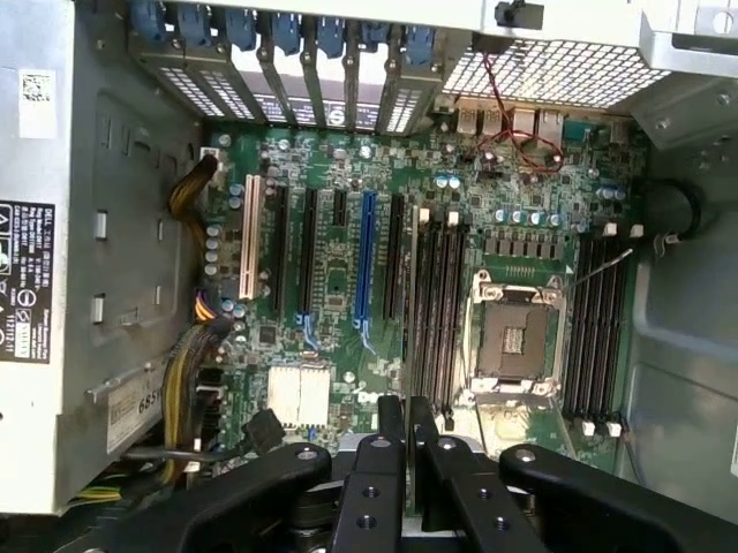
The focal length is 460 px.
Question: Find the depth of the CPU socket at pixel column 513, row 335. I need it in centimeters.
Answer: 34.1 cm

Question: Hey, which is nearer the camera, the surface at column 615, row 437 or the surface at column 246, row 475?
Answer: the surface at column 246, row 475

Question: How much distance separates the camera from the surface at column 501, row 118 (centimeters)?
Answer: 31.6 cm

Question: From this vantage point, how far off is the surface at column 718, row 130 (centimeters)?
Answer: 24.3 cm

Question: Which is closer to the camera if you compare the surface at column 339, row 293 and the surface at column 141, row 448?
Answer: the surface at column 141, row 448

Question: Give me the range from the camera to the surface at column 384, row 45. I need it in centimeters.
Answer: 21.4 cm

